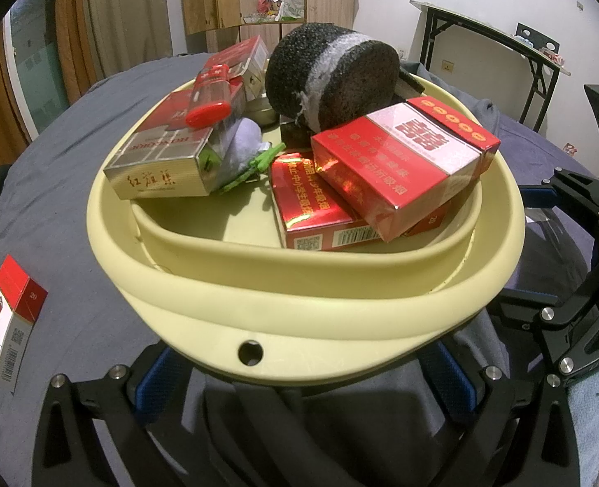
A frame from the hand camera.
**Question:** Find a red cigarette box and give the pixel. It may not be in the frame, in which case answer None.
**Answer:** (403, 169)

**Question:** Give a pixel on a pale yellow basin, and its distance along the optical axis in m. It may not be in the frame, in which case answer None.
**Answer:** (308, 305), 0.06 m

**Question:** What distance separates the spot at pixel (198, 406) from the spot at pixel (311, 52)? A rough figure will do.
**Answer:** Approximately 0.15 m.

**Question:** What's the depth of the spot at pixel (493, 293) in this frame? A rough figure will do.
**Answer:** Approximately 0.07 m.

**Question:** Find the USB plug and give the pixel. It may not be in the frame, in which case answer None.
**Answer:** None

